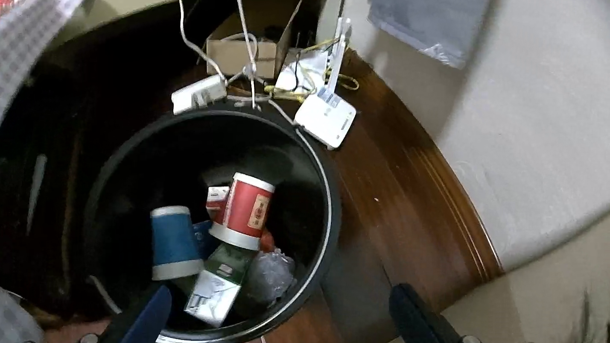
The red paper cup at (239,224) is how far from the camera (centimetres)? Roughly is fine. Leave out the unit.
30
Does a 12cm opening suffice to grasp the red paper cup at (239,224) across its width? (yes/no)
yes
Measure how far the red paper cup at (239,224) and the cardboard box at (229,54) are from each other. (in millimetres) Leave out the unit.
506
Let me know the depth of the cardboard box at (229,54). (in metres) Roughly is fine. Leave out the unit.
0.58
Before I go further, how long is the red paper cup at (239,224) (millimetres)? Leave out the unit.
83
